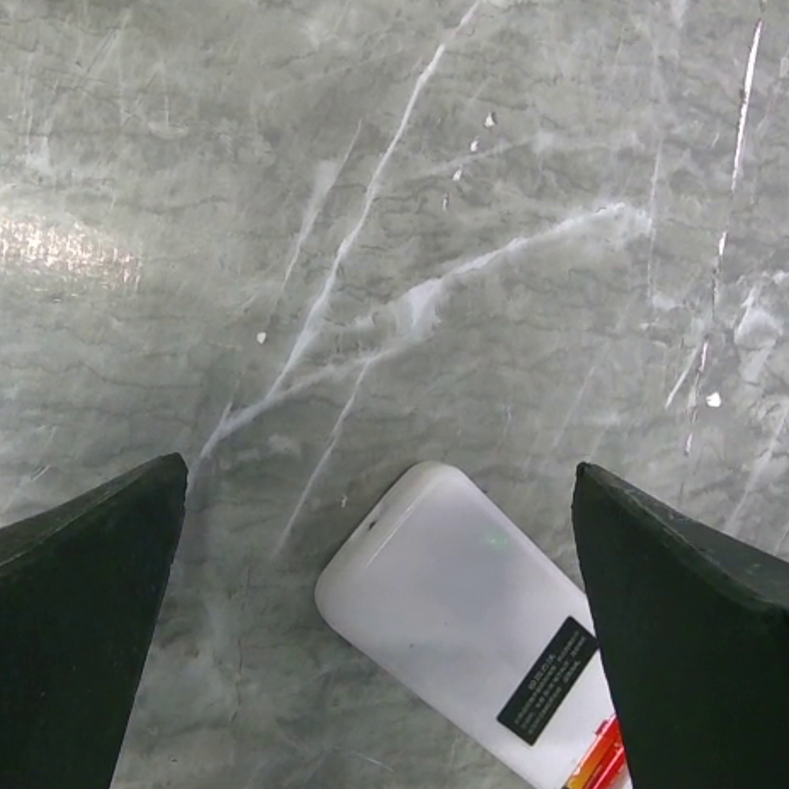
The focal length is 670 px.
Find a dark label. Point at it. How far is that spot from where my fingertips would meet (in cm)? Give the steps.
Where the fingertips would meet: at (377, 476), depth ≈ 14.9 cm
Dark label: at (555, 672), depth ≈ 19.7 cm
Forward = object depth - fingertip depth = 19.7 - 14.9 = 4.8 cm
Right of the fingertips ≈ 5.1 cm
Down from the fingertips ≈ 6.4 cm
Total distance = √(forward² + right² + down²) = √(4.8² + 5.1² + 6.4²) = 9.5 cm
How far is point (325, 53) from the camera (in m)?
0.177
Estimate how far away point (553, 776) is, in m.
0.200
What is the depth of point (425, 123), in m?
0.190
